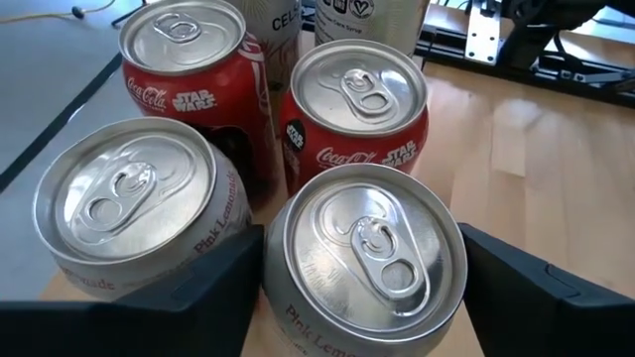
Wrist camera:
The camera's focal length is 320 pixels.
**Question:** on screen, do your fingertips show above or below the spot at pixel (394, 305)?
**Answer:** Above.

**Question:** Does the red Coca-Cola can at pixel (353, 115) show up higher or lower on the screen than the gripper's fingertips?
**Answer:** Higher.

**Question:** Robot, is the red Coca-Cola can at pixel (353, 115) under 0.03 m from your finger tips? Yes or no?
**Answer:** No.

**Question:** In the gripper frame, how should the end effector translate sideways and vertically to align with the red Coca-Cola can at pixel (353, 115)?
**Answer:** 0.002 m to the right, 0.039 m up.

